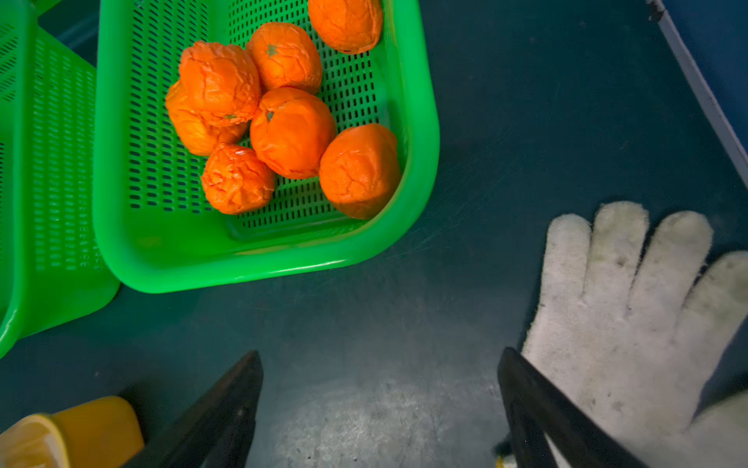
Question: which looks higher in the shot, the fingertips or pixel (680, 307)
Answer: pixel (680, 307)

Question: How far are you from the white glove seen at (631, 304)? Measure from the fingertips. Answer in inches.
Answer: 7.8 inches

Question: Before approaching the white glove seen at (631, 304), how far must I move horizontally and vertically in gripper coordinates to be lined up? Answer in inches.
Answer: right 7.0 inches, then down 1.7 inches

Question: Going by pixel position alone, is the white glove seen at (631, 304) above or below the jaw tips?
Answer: above

